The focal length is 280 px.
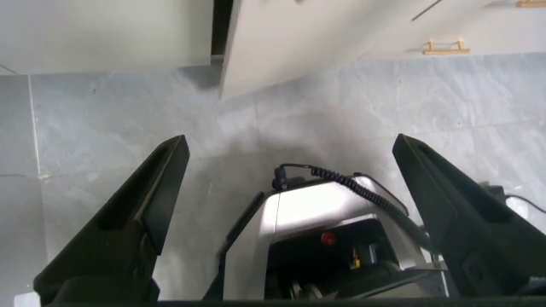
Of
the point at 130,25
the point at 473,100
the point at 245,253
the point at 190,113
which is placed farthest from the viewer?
the point at 473,100

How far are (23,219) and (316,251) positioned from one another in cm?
62.6

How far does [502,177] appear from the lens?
3.356 feet

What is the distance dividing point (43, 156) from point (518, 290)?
84.0 centimetres

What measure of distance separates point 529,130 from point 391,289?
3.399ft

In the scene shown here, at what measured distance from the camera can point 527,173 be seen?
1049 mm

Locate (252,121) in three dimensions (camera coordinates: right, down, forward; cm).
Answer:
(-5.2, -9.3, 76.9)

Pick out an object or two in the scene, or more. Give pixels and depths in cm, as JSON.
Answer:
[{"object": "grey tiled floor", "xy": [101, 146], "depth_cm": 68.6}]

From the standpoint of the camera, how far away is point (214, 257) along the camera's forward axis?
76.1 centimetres

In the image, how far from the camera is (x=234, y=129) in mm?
762

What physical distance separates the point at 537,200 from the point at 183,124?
132.3cm

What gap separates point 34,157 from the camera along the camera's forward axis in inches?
25.30

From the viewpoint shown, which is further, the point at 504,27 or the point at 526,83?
the point at 526,83

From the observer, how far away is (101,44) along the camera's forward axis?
0.470 meters

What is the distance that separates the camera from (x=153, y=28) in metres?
0.442

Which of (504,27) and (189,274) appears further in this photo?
(189,274)

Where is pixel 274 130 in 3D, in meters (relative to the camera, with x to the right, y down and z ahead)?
(0.007, -0.070, 0.794)

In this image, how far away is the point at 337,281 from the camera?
54.2 centimetres
